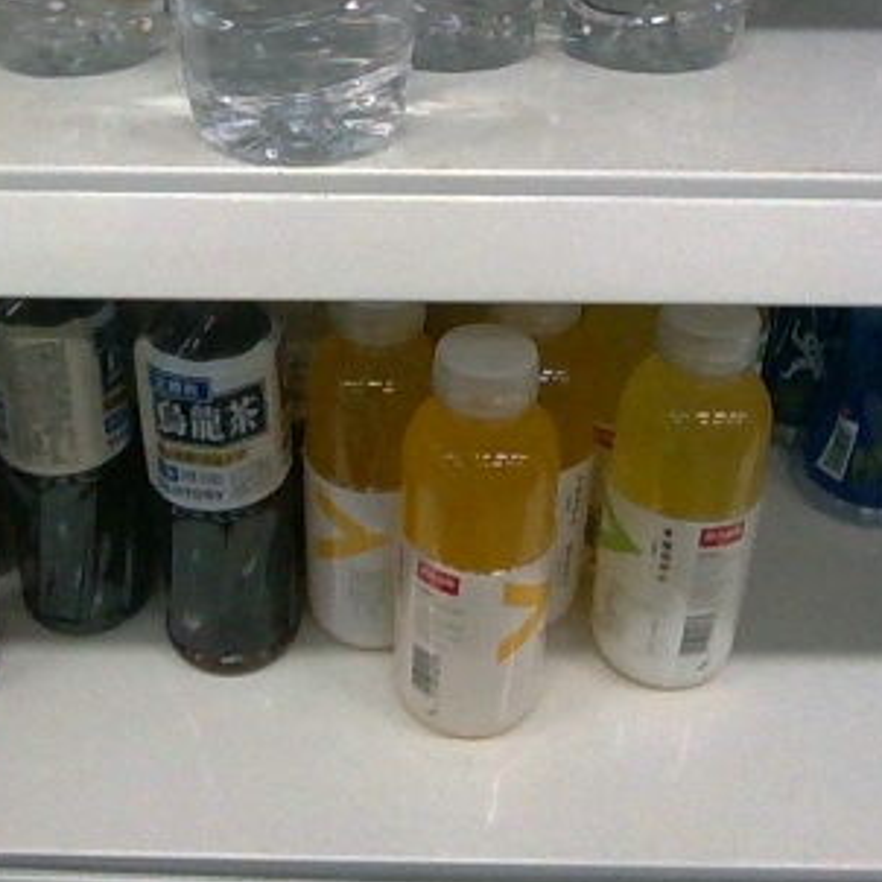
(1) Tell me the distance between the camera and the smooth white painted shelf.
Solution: 30.8 cm.
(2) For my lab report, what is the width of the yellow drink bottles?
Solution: 6.2 cm.
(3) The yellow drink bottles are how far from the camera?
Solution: 45.5 cm.
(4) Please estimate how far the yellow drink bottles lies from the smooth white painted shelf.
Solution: 19.5 cm.
